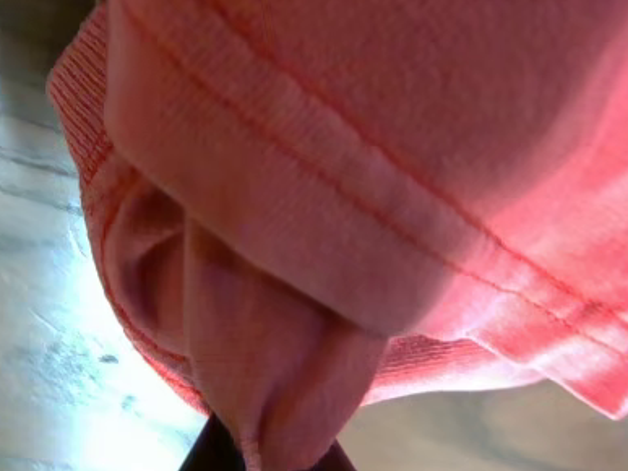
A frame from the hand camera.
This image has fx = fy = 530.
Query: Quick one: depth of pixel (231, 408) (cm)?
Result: 7.8
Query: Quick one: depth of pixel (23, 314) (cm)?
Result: 10.5
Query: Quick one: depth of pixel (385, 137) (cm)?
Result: 7.9
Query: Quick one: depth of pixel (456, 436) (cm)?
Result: 17.6
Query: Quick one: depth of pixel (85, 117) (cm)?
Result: 7.6
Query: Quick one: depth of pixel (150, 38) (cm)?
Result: 6.6
